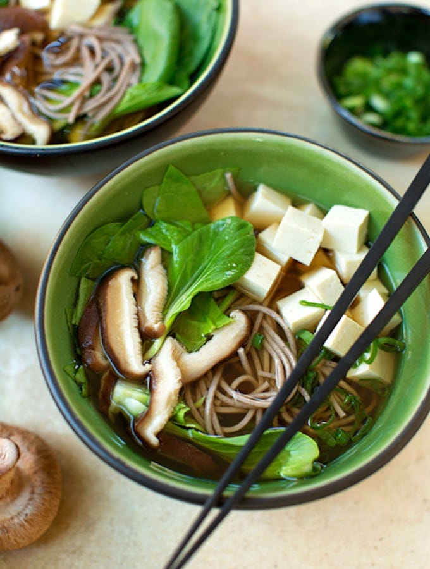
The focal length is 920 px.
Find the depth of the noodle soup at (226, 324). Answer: 0.411m.
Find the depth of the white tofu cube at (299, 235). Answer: 0.411m.
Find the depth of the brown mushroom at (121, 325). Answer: 0.404m.
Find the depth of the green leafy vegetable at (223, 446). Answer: 0.390m.
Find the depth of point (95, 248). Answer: 0.407m.
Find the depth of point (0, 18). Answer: 0.471m.
